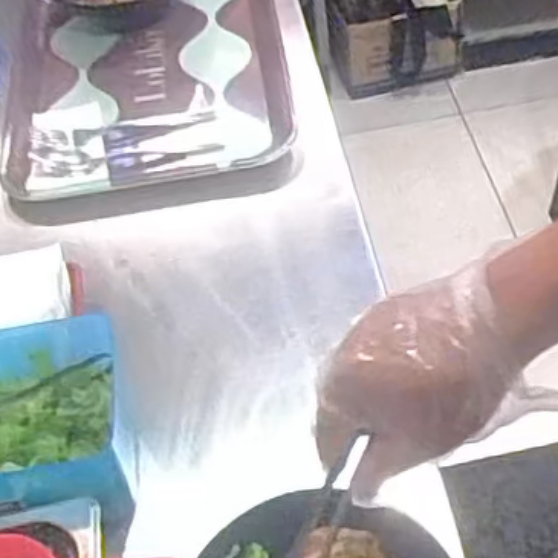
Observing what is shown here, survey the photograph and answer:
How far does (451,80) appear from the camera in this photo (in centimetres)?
251.7

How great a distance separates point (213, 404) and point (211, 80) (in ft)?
1.457

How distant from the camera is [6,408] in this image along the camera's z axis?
0.700 m

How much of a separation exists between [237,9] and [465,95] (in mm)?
1412

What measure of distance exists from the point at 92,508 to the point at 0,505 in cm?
6.6

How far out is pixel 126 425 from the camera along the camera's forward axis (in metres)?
0.787

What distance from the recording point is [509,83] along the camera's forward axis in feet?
8.177

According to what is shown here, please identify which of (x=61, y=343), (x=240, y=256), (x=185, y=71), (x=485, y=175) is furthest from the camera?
(x=485, y=175)

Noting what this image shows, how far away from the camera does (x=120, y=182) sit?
3.103ft

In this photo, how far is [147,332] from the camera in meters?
0.794

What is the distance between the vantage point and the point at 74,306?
2.626 feet

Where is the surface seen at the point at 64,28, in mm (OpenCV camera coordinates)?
(-279, -328, 1170)

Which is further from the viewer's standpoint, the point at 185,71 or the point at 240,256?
the point at 185,71

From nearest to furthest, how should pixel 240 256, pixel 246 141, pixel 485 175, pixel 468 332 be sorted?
pixel 468 332 → pixel 240 256 → pixel 246 141 → pixel 485 175

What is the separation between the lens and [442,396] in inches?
17.97

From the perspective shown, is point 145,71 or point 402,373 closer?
point 402,373

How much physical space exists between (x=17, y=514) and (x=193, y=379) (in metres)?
0.197

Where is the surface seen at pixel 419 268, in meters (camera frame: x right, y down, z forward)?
(0.350, -0.027, 2.191)

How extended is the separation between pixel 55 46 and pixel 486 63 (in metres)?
1.681

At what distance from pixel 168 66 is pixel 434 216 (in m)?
1.236

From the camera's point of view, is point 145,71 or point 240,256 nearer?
point 240,256

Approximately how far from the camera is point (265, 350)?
78.2 cm

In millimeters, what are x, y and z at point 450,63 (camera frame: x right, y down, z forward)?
(491, -619, 2502)
